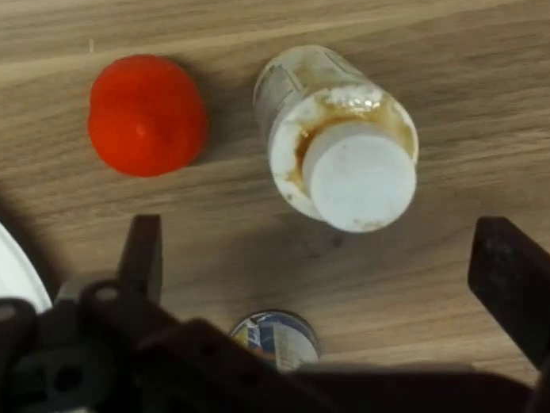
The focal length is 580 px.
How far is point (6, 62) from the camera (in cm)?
23.3
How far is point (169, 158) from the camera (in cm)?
20.1
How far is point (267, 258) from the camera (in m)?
0.262
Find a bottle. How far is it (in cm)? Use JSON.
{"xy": [334, 122], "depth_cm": 15.4}
